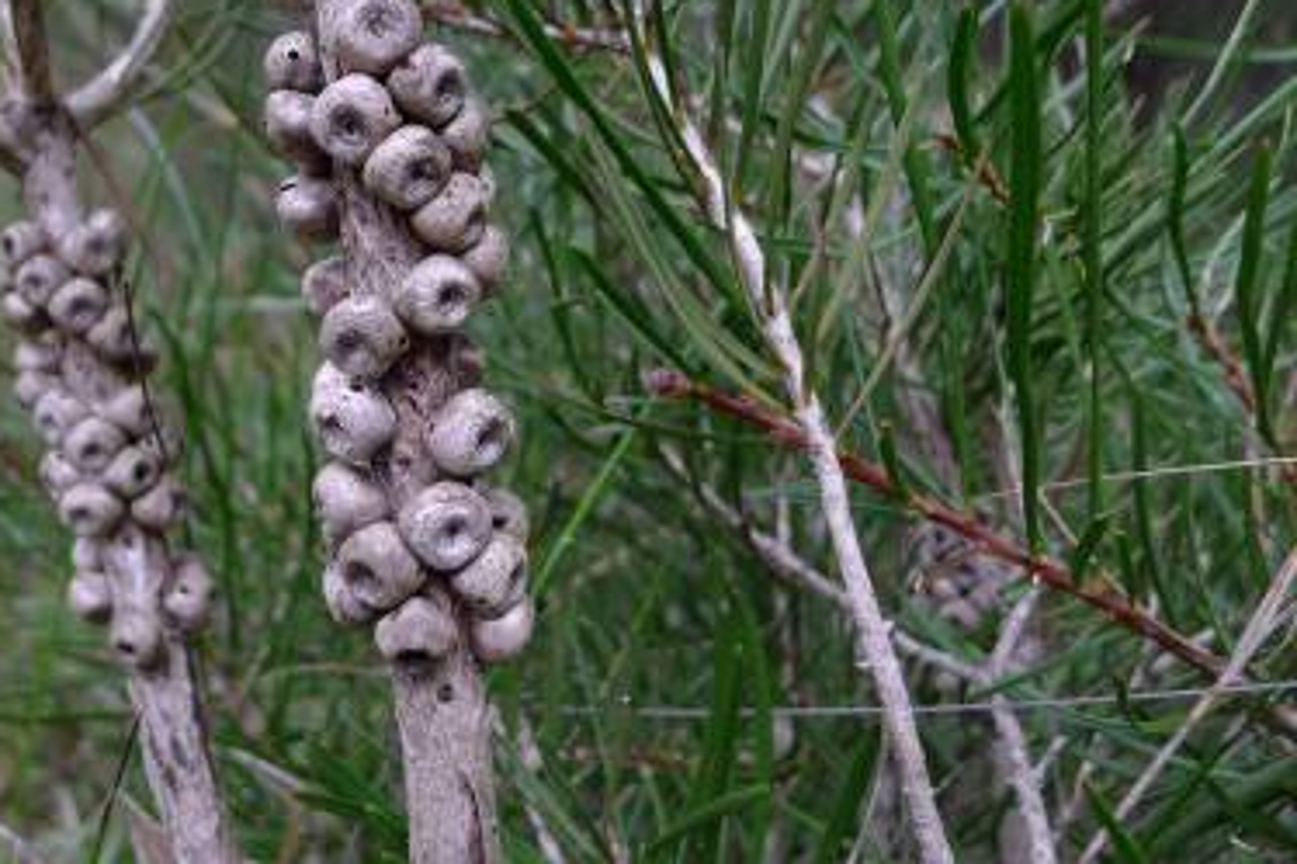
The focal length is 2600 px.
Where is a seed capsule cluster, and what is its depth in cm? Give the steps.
Location: (390, 320)
Opposite edges: (362, 1), (438, 654)
Size in pixels = √((438 − 362)² + (654 − 1)²) = 657 px
Real size ≈ 3.9 cm
Depth = focal length × real size ÷ size in pixels = 2600 × 3.9 ÷ 657 = 15.4 cm
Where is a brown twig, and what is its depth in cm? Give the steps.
Location: (951, 522)
Opposite edges: (653, 376), (1222, 667)
Size in pixels = √((1222 − 653)² + (667 − 376)²) = 639 px
Real size ≈ 4.3 cm
Depth = focal length × real size ÷ size in pixels = 2600 × 4.3 ÷ 639 = 17.5 cm
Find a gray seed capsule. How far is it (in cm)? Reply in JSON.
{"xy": [348, 418], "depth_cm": 15.5}
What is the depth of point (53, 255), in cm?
19.7
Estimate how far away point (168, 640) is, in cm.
19.8
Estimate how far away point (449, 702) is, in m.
0.158
